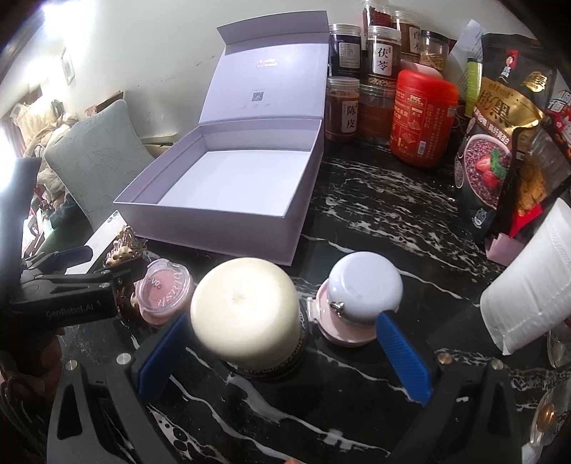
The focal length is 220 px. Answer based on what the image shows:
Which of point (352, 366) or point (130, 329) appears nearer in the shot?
point (352, 366)

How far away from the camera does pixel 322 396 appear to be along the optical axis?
0.128 metres

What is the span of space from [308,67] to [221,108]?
17.1 centimetres

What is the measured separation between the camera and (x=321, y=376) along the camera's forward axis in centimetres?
13.9

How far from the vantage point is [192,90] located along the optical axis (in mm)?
586

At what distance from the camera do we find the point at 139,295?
6.17 inches

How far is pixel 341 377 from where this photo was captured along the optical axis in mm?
136

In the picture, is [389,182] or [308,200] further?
[389,182]

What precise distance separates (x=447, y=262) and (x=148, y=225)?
0.333m

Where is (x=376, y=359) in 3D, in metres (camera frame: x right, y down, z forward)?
(0.070, 0.085, 0.140)

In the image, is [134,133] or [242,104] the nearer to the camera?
[242,104]

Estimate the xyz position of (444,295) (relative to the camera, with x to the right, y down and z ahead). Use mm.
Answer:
(151, 46, 163)

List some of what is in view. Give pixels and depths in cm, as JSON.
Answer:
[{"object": "red canister", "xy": [421, 121], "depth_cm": 23.3}, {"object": "small lilac-lidded pot", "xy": [360, 296], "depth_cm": 12.0}, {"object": "cream-capped jar", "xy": [246, 311], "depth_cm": 9.2}]

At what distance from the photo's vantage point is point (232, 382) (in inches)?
5.52

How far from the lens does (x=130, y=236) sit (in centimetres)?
19.2

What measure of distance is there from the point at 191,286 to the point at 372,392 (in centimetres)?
16.3

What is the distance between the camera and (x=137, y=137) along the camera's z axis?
73.0 centimetres

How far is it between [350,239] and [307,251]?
0.047 meters
